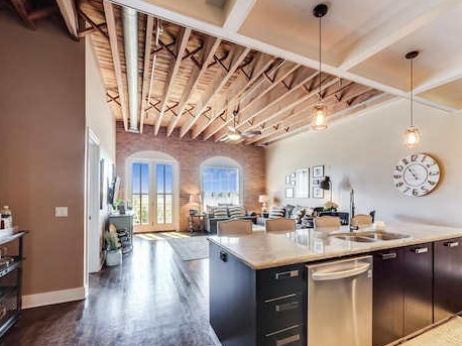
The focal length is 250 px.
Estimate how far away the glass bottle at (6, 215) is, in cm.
241.6
